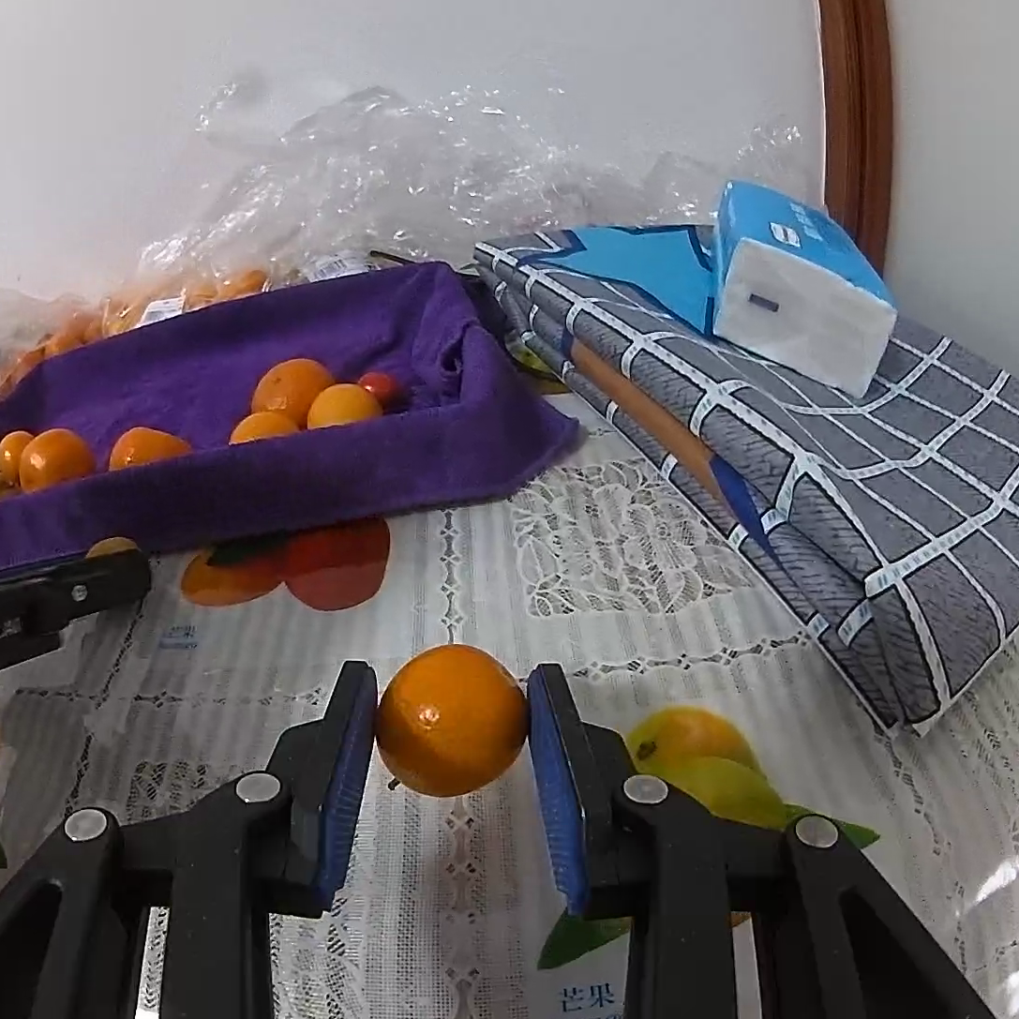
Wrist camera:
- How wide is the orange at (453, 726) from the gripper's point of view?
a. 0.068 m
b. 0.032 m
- b
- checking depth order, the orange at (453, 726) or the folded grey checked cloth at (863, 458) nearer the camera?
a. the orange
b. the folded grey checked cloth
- a
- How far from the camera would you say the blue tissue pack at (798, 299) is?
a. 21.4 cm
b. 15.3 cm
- a
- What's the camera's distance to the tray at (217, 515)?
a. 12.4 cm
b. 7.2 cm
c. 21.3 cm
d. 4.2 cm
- c
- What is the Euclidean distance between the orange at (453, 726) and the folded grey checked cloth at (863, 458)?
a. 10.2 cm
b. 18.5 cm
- b
